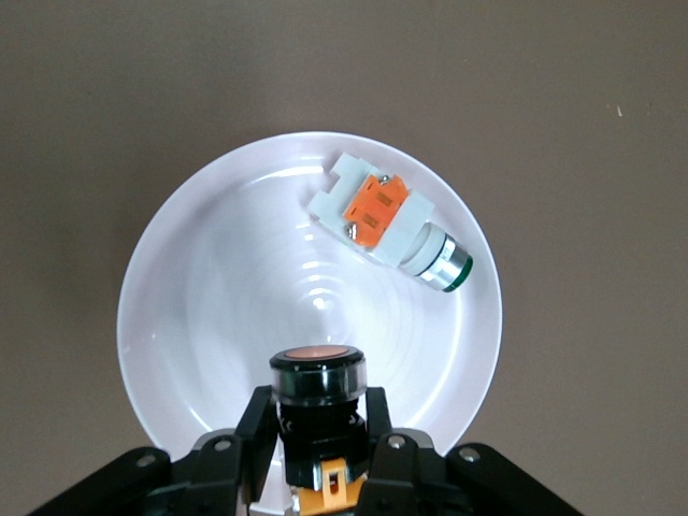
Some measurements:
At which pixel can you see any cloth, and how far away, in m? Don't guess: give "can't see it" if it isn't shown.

can't see it

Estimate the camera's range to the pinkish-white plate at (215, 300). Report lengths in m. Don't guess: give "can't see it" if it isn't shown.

Maybe 0.200 m.

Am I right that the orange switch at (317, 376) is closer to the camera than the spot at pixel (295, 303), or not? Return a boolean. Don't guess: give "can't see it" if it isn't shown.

True

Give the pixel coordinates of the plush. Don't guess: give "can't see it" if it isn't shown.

can't see it

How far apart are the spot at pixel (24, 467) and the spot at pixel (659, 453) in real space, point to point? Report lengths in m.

approx 0.358 m

